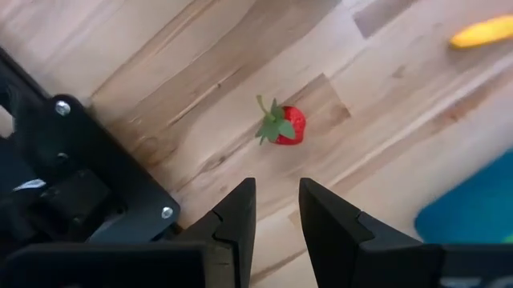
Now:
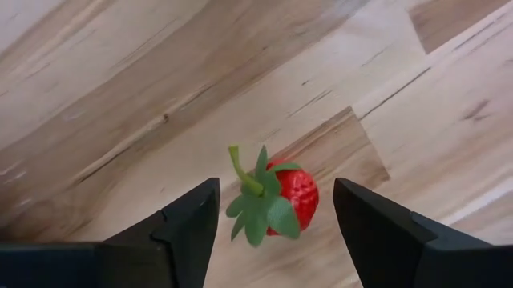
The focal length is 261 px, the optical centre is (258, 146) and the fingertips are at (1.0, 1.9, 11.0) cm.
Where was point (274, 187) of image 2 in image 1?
[281, 115]
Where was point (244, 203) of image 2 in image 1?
[266, 129]
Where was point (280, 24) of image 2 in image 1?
[279, 30]
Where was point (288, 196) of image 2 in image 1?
[289, 119]
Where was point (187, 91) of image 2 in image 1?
[229, 70]
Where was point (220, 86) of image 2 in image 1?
[248, 66]
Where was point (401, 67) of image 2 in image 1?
[351, 48]
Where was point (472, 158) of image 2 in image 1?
[400, 100]
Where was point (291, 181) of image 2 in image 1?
[290, 112]
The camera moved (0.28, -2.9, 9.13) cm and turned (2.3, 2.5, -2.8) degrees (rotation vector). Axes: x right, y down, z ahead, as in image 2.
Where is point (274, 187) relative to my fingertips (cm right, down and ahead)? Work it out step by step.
In image 1: (281, 115)
Lens distortion: small
Without the rotation = (281, 115) rotated by (-2.3, -2.5, 2.8) degrees = (271, 127)
Disparity in y = 127 - 187 = -60 px
Pixels from centre = 127 - 146 = -19 px
Depth = (focal length * move down - pixels from centre * move ahead) / disparity = (261 * (-2.9) - (-19) * 9.13) / (-60) = (-756.9 - (-173.47)) / (-60) = -583.43 / (-60) = 9.7 cm
Right of the camera = (x - centre x) * depth / focal length = (274 - 258) * 9.7 / 261 = 0.6 cm
Down from the camera = (y - centre y) * depth / focal length = (187 - 146) * 9.7 / 261 = 1.5 cm
From the fingertips = (right, down, depth) - fingertips = (0.6, 1.5, 9.7) - (1.0, 1.9, 11.0) = (-0.4, -0.4, -1.3) cm
Would closing now pinch that exact spot? yes
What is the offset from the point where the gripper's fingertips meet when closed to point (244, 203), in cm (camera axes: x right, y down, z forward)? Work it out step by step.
In image 1: (266, 129)
Lens distortion: small
Without the rotation = (266, 129) rotated by (-2.3, -2.5, 2.8) degrees = (255, 140)
Disparity in y = 140 - 203 = -63 px
Pixels from centre = 140 - 146 = -6 px
Depth = (focal length * move down - pixels from centre * move ahead) / disparity = (261 * (-2.9) - (-6) * 9.13) / (-63) = (-756.9 - (-54.78)) / (-63) = -702.12 / (-63) = 11.1 cm
Right of the camera = (x - centre x) * depth / focal length = (244 - 258) * 11.1 / 261 = -0.6 cm
Down from the camera = (y - centre y) * depth / focal length = (203 - 146) * 11.1 / 261 = 2.4 cm
From the fingertips = (right, down, depth) - fingertips = (-0.6, 2.4, 11.1) - (1.0, 1.9, 11.0) = (-1.6, 0.5, 0.1) cm
Would closing now pinch that exact spot? yes
